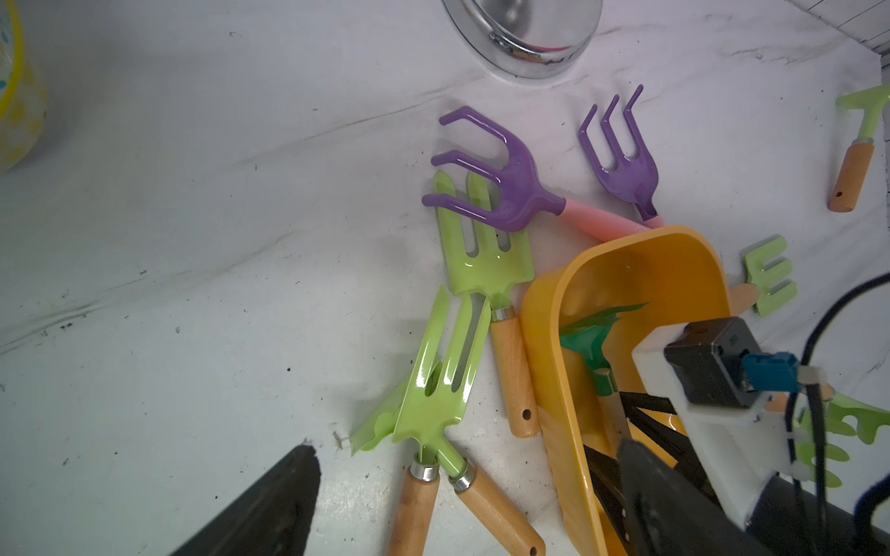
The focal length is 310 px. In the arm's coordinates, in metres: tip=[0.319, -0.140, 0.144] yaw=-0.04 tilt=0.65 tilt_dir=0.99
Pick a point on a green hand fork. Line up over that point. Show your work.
Green hand fork: at (489, 273)
Where the gripper would land: (391, 370)
Error right in the picture ≈ 0.071 m
Error up in the picture ≈ 0.065 m
Picture right, in the arm's axes = (cos(yaw), sin(yaw)) = (cos(-0.04), sin(-0.04)) = (0.999, -0.040)
Picture up, in the arm's axes = (-sin(yaw), cos(yaw)) = (0.040, 0.999)
Move = error right × picture right + error up × picture up = 0.071 × (0.999, -0.040) + 0.065 × (0.040, 0.999) = (0.074, 0.062) m
Target = tip + move = (0.319, -0.140) + (0.074, 0.062) = (0.393, -0.078) m
Length of the move = √(0.074² + 0.062²) = 0.097 m
Lined up to begin with (within 0.02 m)? 0.097 ≥ 0.02, so no
